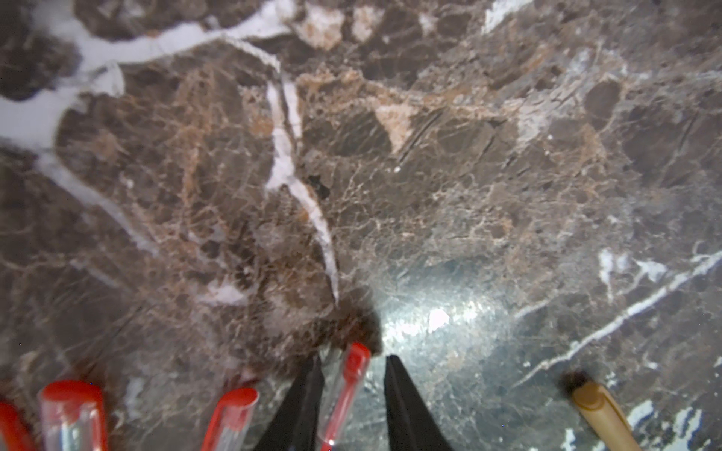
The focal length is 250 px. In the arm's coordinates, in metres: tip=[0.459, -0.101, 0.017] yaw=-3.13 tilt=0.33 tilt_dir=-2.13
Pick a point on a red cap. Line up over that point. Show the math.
Red cap: at (354, 375)
Going straight down, the gripper lands at: (348, 368)
Gap right in the image ≈ 0.003 m
Gap up in the image ≈ -0.003 m
Image right, in the arm's axes = (cos(yaw), sin(yaw)) = (cos(-3.13), sin(-3.13)) = (-1.000, -0.012)
Image up, in the arm's axes = (-sin(yaw), cos(yaw)) = (0.012, -1.000)
Move = gap right × image right + gap up × image up = 0.003 × (-1.000, -0.012) + (-0.003) × (0.012, -1.000) = (-0.003, 0.003) m
Target = tip + move = (0.459, -0.101) + (-0.003, 0.003) = (0.456, -0.098) m
Length of the move = √((-0.003)² + 0.003²) = 0.004 m
Already lined up (within 0.02 m)? 0.004 < 0.02, so yes
